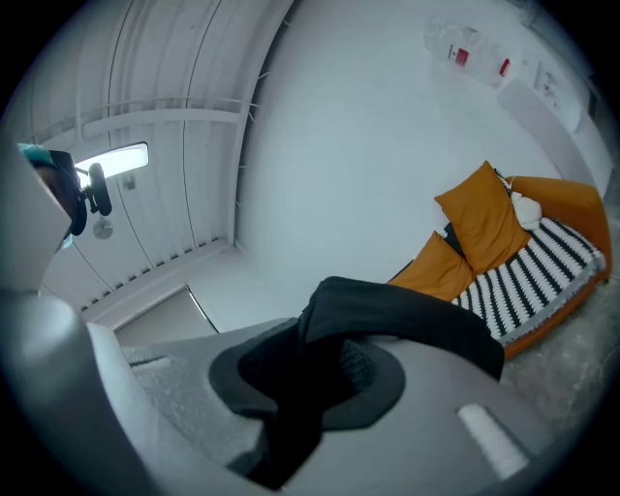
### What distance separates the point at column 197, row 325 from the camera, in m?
1.777 metres

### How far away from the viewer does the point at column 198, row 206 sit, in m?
1.818 metres

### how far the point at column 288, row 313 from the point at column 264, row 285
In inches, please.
24.4 inches

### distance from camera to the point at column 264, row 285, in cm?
241.6 centimetres

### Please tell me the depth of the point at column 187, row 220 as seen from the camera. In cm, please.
180.1 centimetres

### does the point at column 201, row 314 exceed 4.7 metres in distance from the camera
no

